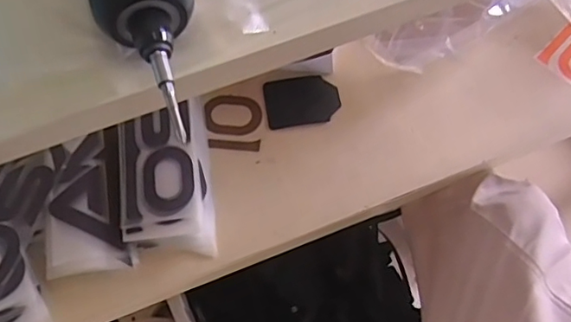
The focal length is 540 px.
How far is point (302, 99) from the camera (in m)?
0.626
